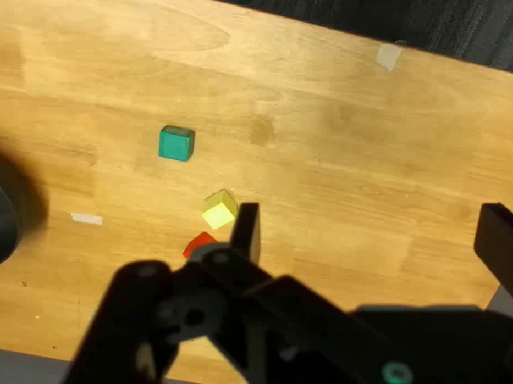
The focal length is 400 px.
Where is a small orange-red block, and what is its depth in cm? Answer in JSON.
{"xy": [198, 243], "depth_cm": 54.5}
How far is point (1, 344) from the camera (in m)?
0.649
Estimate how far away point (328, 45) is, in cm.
43.3
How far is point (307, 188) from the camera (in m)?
0.503
